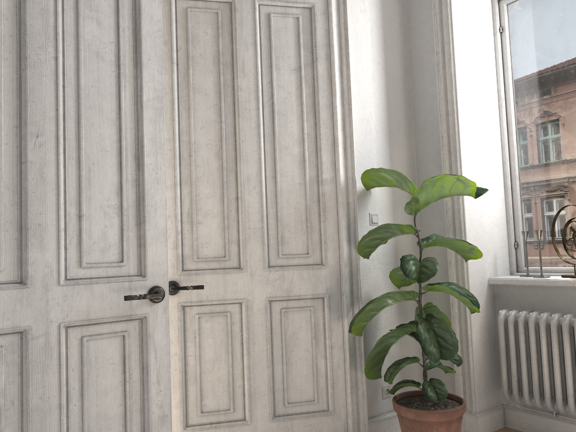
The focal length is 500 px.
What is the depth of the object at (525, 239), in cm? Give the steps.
Edges: (524, 230), (529, 276)
True size ≈ 29.5 cm
Apparent size = √((529 − 524)² + (276 − 230)²) = 46 px
Distance = focal length × true size / apparent size = 500 × 29.5 / 46 = 320.7 cm
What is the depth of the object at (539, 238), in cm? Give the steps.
Edges: (542, 230), (541, 278)
True size ≈ 29.1 cm
Apparent size = √((542 − 541)² + (278 − 230)²) = 48 px
Distance = focal length × true size / apparent size = 500 × 29.1 / 48 = 303.1 cm
